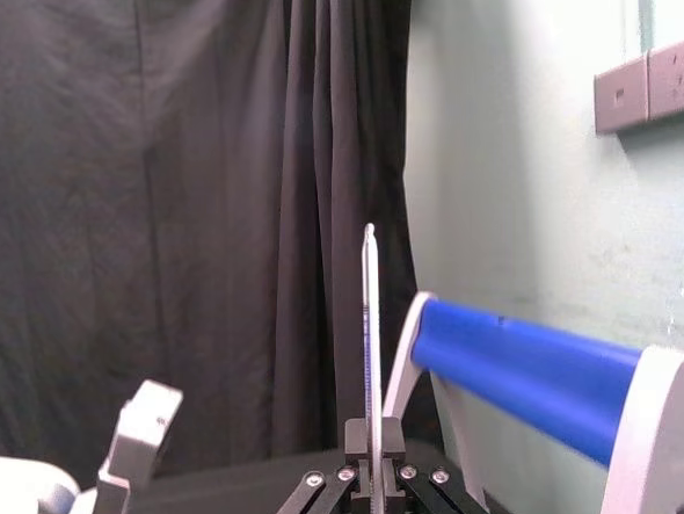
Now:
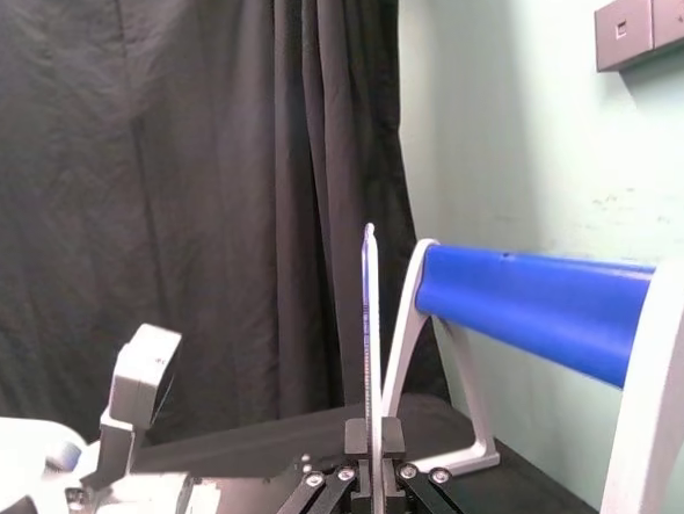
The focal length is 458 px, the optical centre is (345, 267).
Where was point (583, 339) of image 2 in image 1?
[572, 414]
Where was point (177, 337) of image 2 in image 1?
[179, 395]
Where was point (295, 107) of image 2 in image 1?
[303, 147]
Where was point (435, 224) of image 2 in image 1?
[435, 269]
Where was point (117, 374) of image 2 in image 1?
[119, 432]
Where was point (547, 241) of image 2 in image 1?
[545, 292]
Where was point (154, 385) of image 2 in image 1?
[154, 446]
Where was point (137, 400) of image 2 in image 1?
[136, 459]
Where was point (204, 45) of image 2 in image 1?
[219, 83]
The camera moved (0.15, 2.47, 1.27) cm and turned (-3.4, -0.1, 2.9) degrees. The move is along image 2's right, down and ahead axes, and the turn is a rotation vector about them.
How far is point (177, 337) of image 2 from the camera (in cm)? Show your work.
In image 1: (179, 395)
Lens distortion: small
Without the rotation = (179, 395) rotated by (3.4, 0.1, -2.9) degrees = (188, 374)
Shift in y = 374 - 337 = 37 px
Pixels from centre = 374 - 267 = 107 px
Depth = (focal length * move down - pixels from centre * move ahead) / shift = (458 * 2.47 - 107 * 1.27) / 37 = (1131.26 - 135.89) / 37 = 995.37 / 37 = 26.9 cm
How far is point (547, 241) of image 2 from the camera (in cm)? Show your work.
In image 1: (545, 292)
Lens distortion: small
Without the rotation = (545, 292) rotated by (3.4, 0.1, -2.9) degrees = (546, 255)
Shift in y = 255 - 241 = 14 px
Pixels from centre = 255 - 267 = -12 px
Depth = (focal length * move down - pixels from centre * move ahead) / shift = (458 * 2.47 - (-12) * 1.27) / 14 = (1131.26 - (-15.24)) / 14 = 1146.5 / 14 = 81.9 cm
